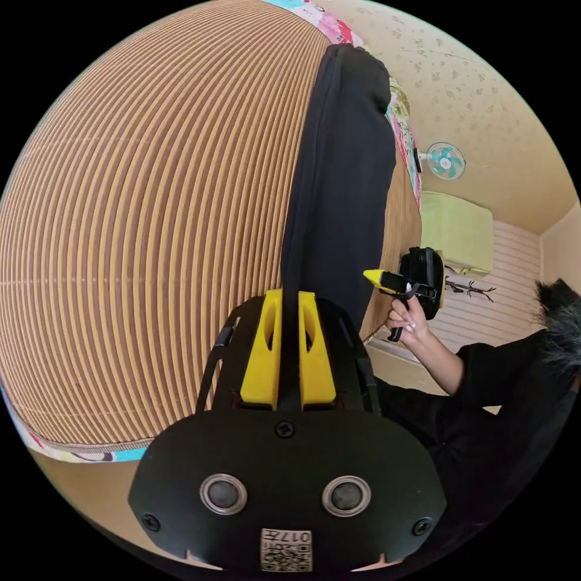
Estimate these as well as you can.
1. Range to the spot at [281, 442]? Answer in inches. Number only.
1.6
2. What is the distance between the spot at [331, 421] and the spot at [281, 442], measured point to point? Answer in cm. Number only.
1.7
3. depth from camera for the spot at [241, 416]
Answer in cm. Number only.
4.8
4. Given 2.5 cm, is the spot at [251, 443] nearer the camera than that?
no
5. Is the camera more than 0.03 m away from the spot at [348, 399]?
yes
